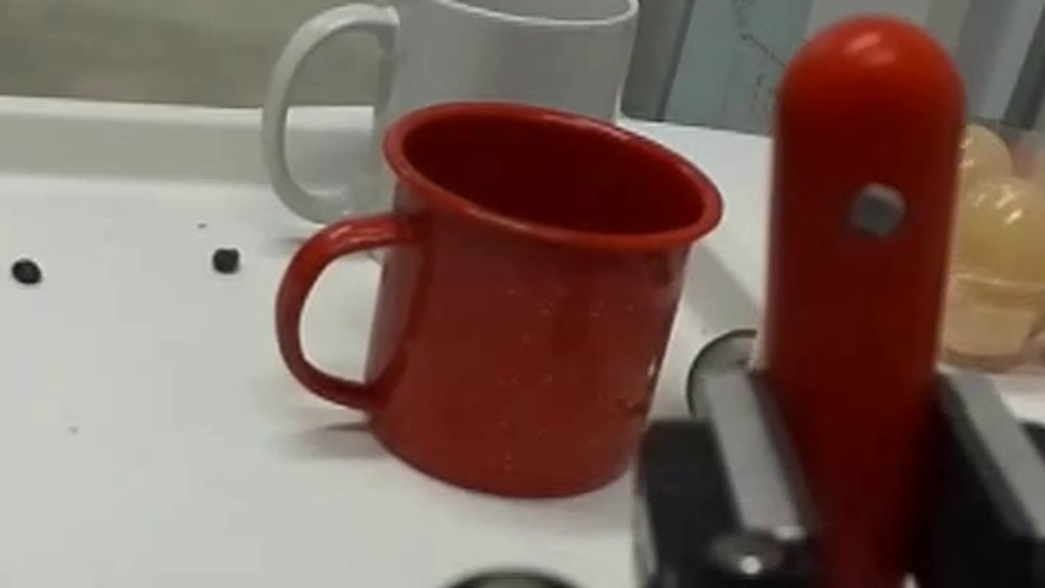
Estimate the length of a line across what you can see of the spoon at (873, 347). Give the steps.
Real size: about 1.8 cm
Edges: (760, 336), (940, 354)
Size in pixels = sqrt((940 - 760)^2 + (354 - 336)^2) = 181 px
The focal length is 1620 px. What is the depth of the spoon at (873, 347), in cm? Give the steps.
Depth = focal length * real size / size in pixels = 1620 * 1.8 / 181 = 16.1 cm
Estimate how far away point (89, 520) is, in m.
0.382
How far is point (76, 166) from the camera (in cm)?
54.5
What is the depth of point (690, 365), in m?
0.500
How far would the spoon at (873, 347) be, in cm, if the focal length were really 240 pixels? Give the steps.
Depth = focal length * real size / size in pixels = 240 * 1.8 / 181 = 2.4 cm
